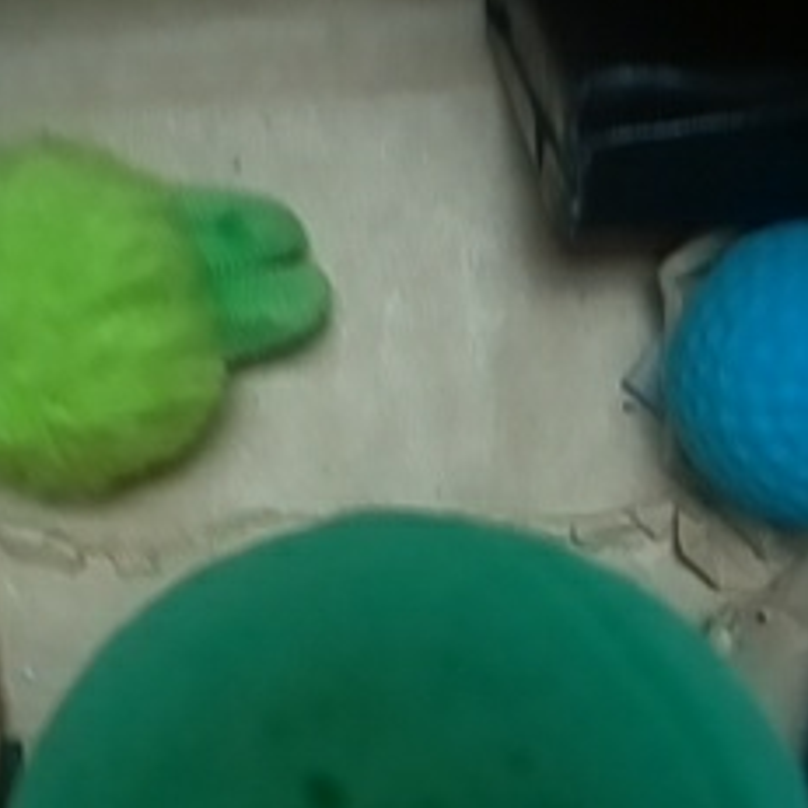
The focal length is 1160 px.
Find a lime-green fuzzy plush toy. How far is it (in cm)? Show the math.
Location: (47, 320)
Edges: (22, 145), (22, 484)
Size in the image = 484 - 145 = 339 px
Actual size ~ 4.2 cm
Depth = focal length * actual size / size in the image = 1160 * 4.2 / 339 = 14.4 cm
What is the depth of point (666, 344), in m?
0.160
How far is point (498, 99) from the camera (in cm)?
17.1
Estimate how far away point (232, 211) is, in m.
0.155
